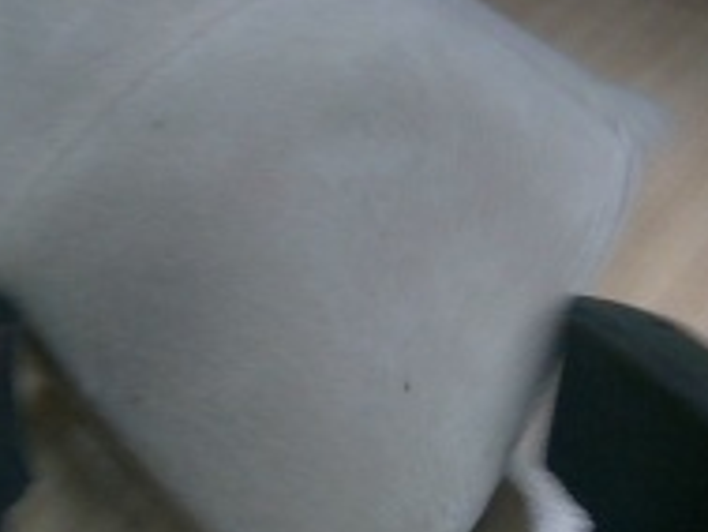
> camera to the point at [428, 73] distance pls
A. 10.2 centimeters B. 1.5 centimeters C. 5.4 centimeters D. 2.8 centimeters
A
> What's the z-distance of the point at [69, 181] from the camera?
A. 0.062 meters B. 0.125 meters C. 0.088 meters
C
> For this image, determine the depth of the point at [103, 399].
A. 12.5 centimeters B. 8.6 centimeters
B
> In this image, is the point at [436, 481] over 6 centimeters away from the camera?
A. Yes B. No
A
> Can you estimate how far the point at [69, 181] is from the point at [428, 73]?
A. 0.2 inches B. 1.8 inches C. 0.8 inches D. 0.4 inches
B
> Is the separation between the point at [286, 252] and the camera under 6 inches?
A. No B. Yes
B
